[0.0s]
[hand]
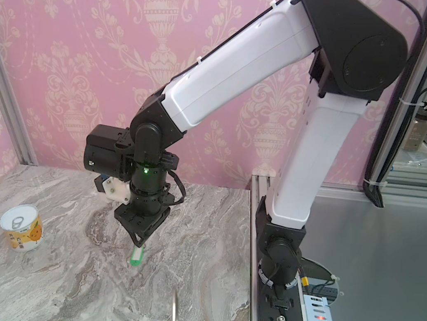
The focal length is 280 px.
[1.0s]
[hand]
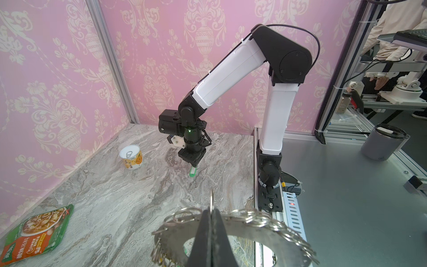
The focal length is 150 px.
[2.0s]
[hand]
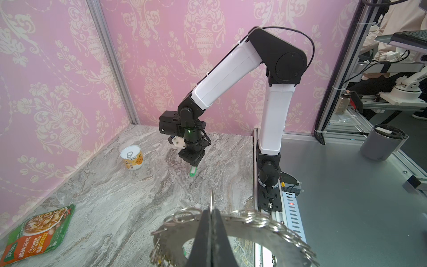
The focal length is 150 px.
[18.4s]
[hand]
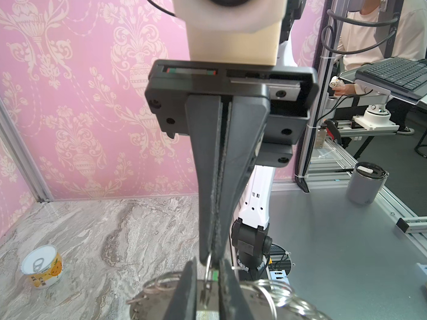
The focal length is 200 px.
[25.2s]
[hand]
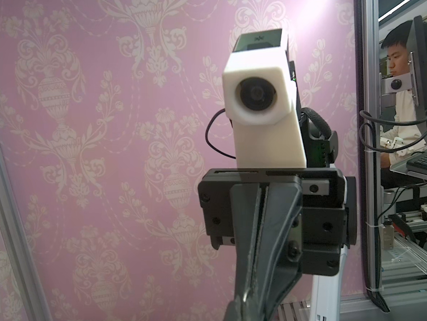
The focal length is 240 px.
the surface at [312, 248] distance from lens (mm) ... 159
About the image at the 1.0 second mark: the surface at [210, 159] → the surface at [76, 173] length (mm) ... 541
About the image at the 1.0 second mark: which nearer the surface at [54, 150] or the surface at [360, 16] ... surface at [360, 16]
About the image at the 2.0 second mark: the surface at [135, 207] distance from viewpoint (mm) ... 485
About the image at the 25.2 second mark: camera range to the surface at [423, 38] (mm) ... 411
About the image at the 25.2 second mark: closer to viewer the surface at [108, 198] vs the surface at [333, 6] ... surface at [333, 6]
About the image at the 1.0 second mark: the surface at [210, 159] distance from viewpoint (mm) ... 629
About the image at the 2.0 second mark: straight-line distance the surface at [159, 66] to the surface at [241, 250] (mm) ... 760
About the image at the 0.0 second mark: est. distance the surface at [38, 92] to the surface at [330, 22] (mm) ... 772
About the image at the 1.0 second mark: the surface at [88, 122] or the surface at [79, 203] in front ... surface at [79, 203]
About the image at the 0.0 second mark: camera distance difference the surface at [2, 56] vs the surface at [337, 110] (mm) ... 366
